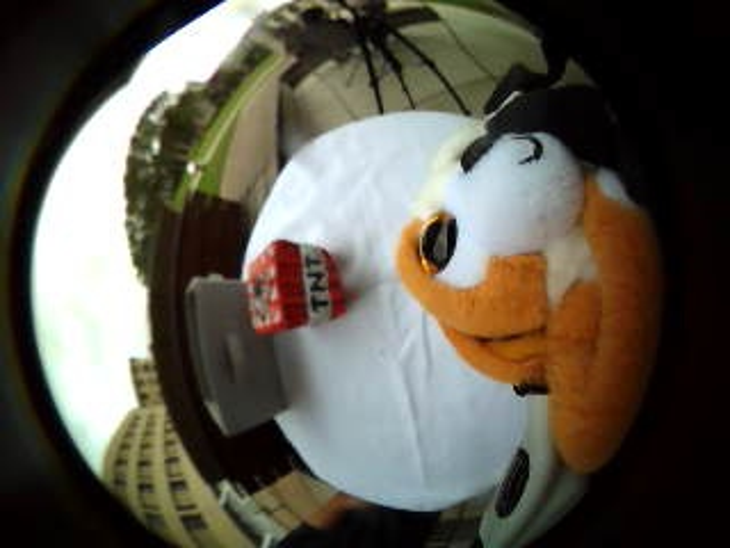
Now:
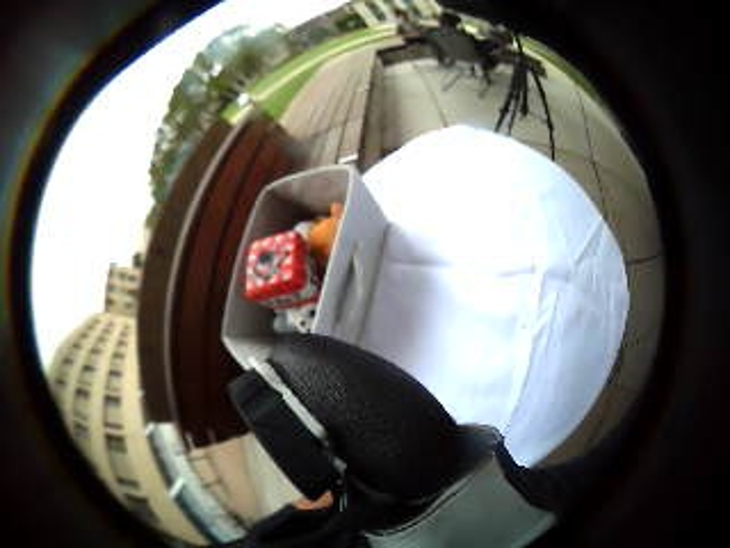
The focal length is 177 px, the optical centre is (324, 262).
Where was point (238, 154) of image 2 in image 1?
[190, 237]
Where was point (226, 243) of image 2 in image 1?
hidden
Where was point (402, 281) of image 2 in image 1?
hidden
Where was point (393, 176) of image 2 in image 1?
[268, 229]
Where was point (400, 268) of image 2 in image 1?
hidden
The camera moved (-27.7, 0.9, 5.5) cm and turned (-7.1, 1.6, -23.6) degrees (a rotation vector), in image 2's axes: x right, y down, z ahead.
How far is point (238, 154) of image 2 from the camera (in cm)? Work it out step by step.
Match in image 1: (190, 237)
Lens distortion: too large to triangulate
Depth by eye ≈ 96.0 cm
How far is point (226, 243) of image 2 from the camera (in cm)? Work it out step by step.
Match in image 1: hidden, so can't triangulate
Depth by eye ≈ 92.0 cm
